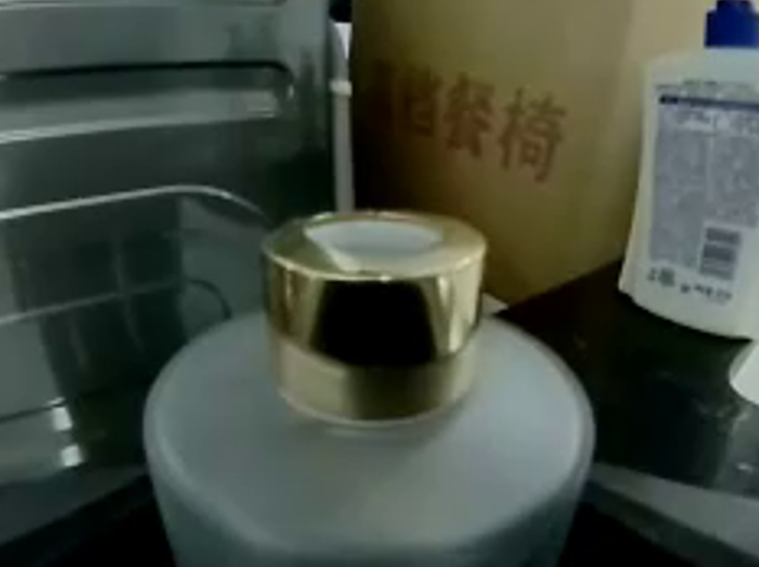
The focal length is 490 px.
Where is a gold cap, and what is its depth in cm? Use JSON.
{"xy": [372, 294], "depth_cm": 7.4}
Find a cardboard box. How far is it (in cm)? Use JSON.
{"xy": [503, 34], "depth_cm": 49.1}
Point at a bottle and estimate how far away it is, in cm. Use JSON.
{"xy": [724, 112], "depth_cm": 19.4}
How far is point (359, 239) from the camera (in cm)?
8.9
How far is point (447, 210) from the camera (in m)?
0.603
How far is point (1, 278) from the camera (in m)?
0.321
